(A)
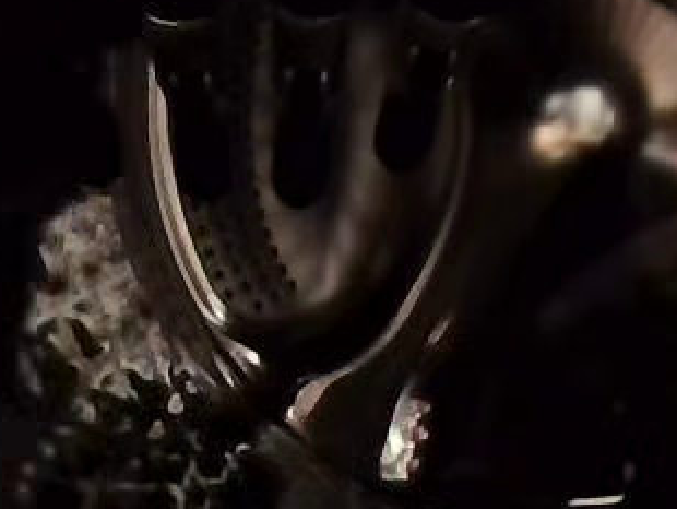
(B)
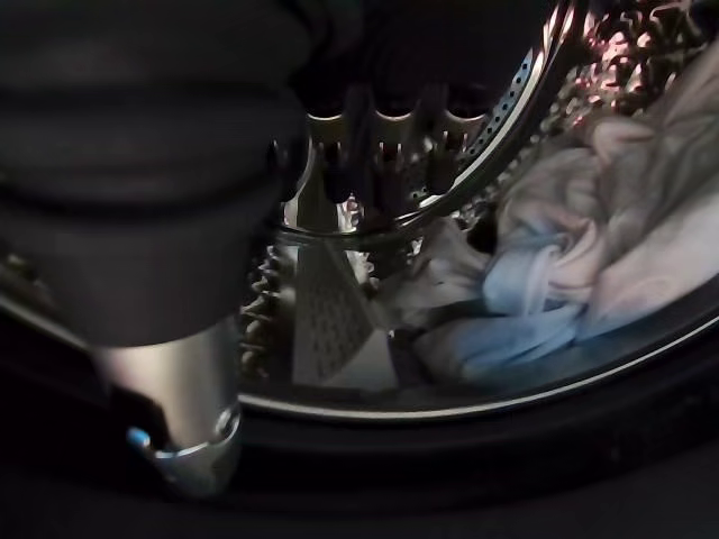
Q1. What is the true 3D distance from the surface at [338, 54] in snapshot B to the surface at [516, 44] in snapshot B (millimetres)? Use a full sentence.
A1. The segment joining the surface at [338, 54] in snapshot B and the surface at [516, 44] in snapshot B has a length of 42 mm.

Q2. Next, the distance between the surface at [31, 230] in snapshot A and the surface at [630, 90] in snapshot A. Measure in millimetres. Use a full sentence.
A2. A straight line from the surface at [31, 230] in snapshot A to the surface at [630, 90] in snapshot A would be 138 mm long.

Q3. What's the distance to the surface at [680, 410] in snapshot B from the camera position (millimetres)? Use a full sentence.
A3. The surface at [680, 410] in snapshot B is at a depth of 136 mm.

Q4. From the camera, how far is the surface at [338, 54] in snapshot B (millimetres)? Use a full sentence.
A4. The surface at [338, 54] in snapshot B has a depth from the camera of 87 mm.

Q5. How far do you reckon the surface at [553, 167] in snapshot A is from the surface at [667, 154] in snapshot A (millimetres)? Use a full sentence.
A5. Going straight from the surface at [553, 167] in snapshot A to the surface at [667, 154] in snapshot A covers 31 mm.

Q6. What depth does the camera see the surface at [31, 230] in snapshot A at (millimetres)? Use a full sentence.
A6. Looking through the camera, the surface at [31, 230] in snapshot A is about 71 mm away.

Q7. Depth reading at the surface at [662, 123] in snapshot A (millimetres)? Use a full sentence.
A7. The surface at [662, 123] in snapshot A sits 165 mm from the camera.

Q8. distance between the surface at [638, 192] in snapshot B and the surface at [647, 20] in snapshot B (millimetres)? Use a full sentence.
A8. Measured in 3D, the distance from the surface at [638, 192] in snapshot B to the surface at [647, 20] in snapshot B is 240 mm.

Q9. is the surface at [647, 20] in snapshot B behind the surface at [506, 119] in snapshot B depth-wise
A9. no

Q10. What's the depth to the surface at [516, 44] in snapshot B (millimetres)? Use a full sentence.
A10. The scene depth at the surface at [516, 44] in snapshot B is 84 mm.

